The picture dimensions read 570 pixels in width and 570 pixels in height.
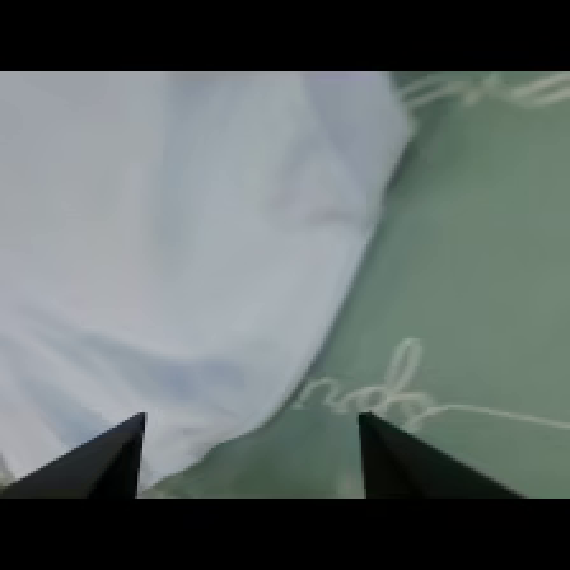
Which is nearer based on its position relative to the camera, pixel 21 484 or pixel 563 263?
pixel 21 484

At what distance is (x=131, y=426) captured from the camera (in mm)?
179

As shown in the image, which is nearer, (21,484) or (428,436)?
(21,484)

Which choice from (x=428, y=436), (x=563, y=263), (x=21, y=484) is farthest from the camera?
(x=428, y=436)

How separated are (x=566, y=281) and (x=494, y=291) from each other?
0.021 metres

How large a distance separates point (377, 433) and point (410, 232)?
0.240 ft

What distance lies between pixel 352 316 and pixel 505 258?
6.3 cm

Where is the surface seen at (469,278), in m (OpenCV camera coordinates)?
(0.077, -0.013, 0.203)

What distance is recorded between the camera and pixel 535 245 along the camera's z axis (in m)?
0.186

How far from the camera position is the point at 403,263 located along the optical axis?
21.2cm

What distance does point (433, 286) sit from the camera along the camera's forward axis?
8.29 inches

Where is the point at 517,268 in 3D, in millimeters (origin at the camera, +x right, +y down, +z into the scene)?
(89, -16, 193)

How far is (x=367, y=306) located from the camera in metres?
0.228

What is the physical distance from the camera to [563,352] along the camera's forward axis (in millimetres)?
201

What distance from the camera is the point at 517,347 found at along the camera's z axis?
0.680 feet

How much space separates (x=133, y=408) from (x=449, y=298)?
20.7cm

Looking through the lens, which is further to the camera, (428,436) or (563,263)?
(428,436)

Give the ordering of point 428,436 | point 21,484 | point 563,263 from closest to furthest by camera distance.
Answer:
point 21,484 → point 563,263 → point 428,436

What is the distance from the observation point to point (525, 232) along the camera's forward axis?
18.6cm

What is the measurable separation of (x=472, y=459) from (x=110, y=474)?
15.9 cm

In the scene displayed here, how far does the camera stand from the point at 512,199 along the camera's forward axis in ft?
0.602

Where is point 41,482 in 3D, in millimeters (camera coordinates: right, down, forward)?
(-48, 39, 136)
